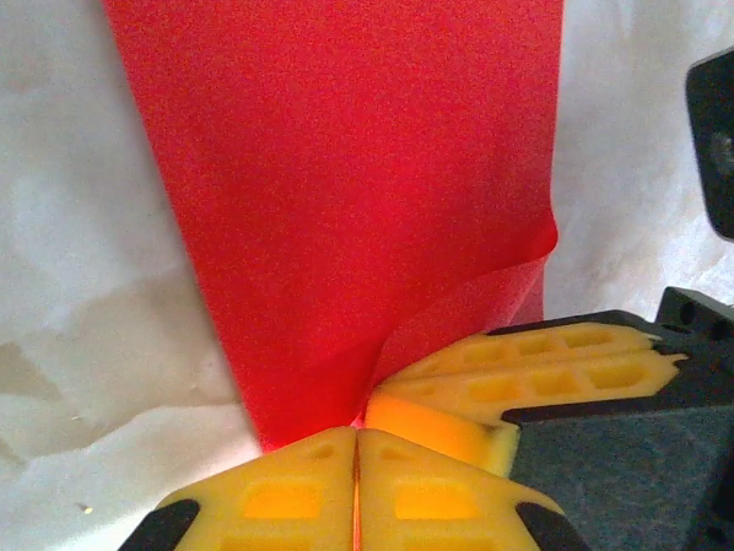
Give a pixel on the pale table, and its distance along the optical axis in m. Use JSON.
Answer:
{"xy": [69, 222], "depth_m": 0.062}

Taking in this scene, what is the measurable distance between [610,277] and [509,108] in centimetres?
9.9

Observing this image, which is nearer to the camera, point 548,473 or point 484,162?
point 548,473

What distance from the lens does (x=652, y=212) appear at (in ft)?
0.609

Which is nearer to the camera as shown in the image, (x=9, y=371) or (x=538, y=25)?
(x=9, y=371)

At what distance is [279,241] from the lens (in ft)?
0.275

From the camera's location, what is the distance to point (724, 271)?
0.285 metres

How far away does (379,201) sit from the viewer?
9.5cm

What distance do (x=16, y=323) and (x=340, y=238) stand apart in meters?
0.053

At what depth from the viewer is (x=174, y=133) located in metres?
0.067

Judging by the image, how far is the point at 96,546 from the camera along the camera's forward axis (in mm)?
82

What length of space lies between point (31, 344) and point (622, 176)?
0.544 feet

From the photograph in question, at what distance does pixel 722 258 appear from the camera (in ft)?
0.889

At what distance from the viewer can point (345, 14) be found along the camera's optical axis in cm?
7.7

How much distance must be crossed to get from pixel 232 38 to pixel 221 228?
2.8cm

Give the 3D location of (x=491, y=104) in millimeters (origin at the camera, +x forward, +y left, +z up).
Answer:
(107, -27, 38)

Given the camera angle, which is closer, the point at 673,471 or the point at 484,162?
the point at 673,471

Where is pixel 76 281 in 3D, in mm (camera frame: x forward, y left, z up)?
(65, 40, -1)
